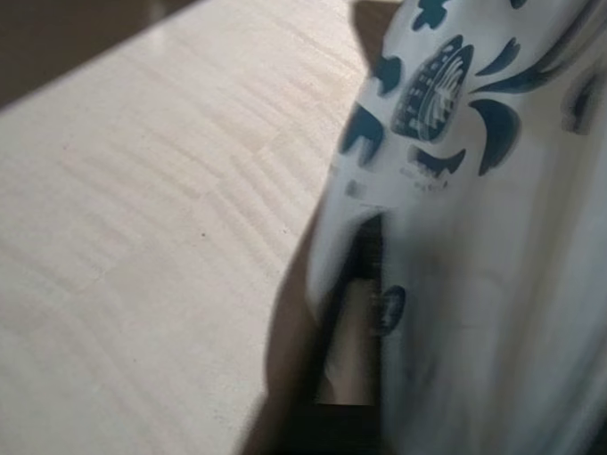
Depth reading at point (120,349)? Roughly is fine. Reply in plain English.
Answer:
Point (120,349) appears at a camera distance of 20 centimeters.
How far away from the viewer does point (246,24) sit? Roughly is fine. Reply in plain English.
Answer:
Point (246,24) lies at roughly 29 centimeters from the camera.
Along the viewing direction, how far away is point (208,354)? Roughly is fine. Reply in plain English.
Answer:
Measured from the camera, point (208,354) is 21 centimeters away.
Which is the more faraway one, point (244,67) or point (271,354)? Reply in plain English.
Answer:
Between point (244,67) and point (271,354), the greater distance from the camera belongs to point (244,67).
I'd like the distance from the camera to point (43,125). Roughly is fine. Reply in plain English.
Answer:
Point (43,125) appears at a camera distance of 24 centimeters.
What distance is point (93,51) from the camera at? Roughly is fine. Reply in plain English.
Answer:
In this image, the depth of point (93,51) is roughly 26 centimeters.
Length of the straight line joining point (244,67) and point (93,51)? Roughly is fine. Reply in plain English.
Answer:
Going straight from point (244,67) to point (93,51) covers 6 centimeters.
